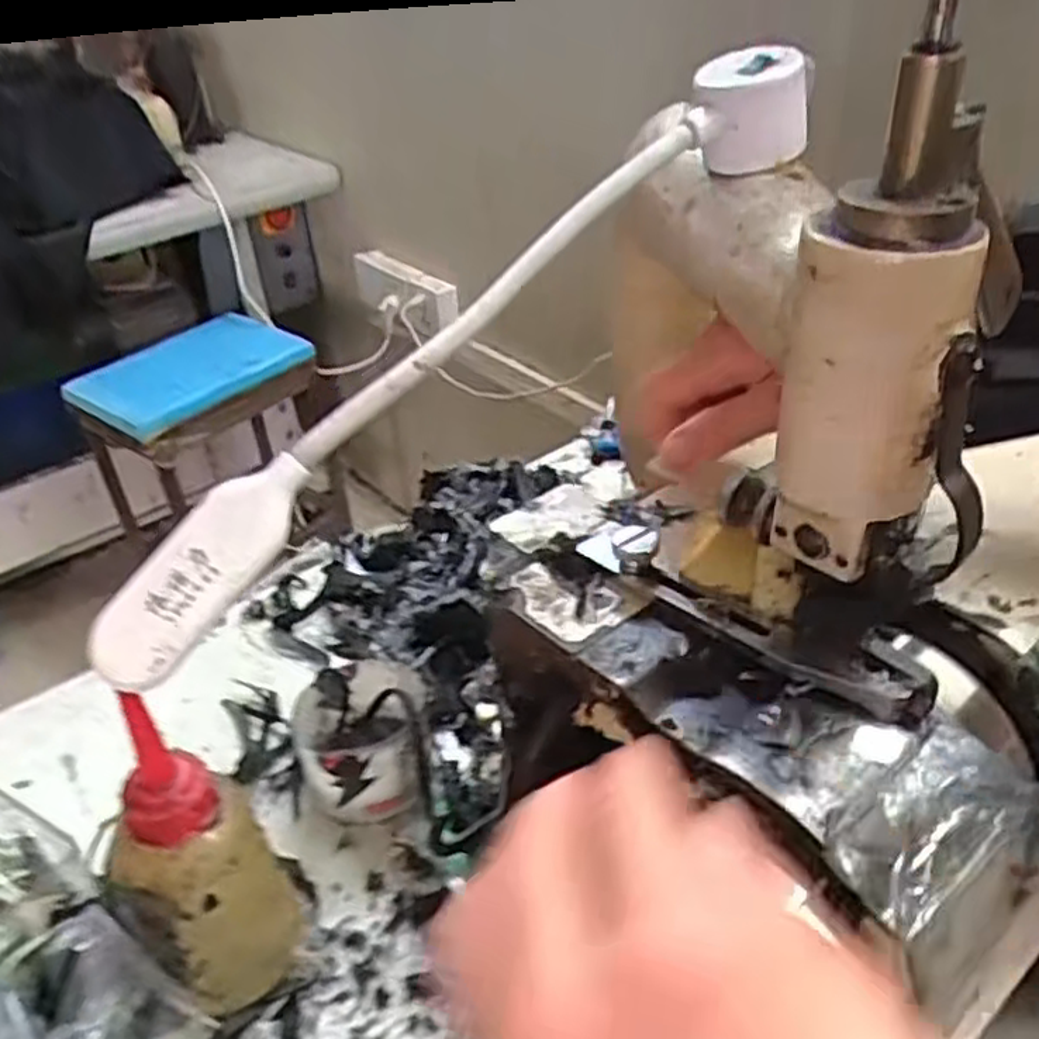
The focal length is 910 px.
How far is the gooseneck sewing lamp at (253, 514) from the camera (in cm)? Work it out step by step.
Edge pixels: (88, 656), (808, 64)
Real span ≈ 30.9 cm
Span in the image = √((808 − 88)² + (656 − 64)²) = 932 px
Depth = focal length × real span ÷ span in the image = 910 × 30.9 ÷ 932 = 30.2 cm
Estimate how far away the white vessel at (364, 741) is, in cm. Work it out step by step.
Edge pixels: (356, 661), (356, 823)
Real span ≈ 8.4 cm
Span in the image = 823 − 661 = 162 px
Depth = focal length × real span ÷ span in the image = 910 × 8.4 ÷ 162 = 47.2 cm
